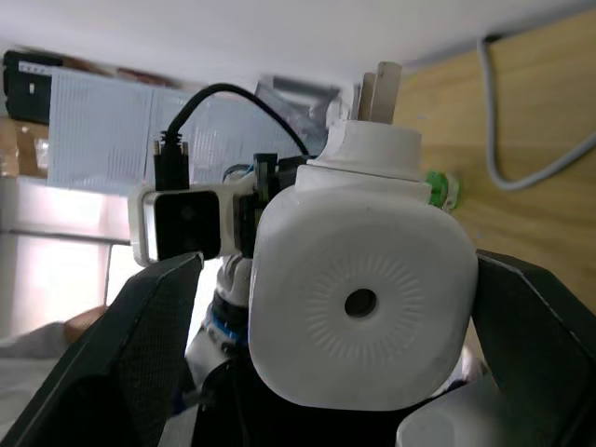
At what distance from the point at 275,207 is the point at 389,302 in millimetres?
38

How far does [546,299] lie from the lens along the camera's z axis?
6.7cm

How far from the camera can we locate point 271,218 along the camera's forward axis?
9.1cm

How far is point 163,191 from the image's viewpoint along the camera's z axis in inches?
8.36

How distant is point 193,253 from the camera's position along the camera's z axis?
0.326 feet

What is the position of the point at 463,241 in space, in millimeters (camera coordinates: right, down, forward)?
(40, 4, 88)

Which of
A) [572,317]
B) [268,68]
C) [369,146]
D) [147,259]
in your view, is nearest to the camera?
[572,317]

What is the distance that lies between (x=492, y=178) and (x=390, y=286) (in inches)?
13.29

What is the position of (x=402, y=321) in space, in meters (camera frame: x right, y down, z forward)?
(0.026, 0.025, 0.091)

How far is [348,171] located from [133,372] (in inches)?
2.41

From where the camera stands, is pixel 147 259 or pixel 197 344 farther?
pixel 197 344

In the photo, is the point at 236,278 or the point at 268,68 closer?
the point at 236,278

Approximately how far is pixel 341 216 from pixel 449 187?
370 millimetres

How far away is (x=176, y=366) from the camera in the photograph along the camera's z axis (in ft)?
0.263

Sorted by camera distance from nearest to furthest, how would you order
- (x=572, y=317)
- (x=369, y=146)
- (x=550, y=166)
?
(x=572, y=317)
(x=369, y=146)
(x=550, y=166)

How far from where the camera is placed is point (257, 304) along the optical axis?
0.305ft

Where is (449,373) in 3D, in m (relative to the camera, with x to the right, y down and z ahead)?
(0.040, 0.040, 0.096)

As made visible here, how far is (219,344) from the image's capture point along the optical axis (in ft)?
1.170

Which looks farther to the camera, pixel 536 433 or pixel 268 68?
pixel 268 68

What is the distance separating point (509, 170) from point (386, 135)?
326 millimetres

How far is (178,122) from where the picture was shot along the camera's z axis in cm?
22.6

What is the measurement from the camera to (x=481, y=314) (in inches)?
3.53
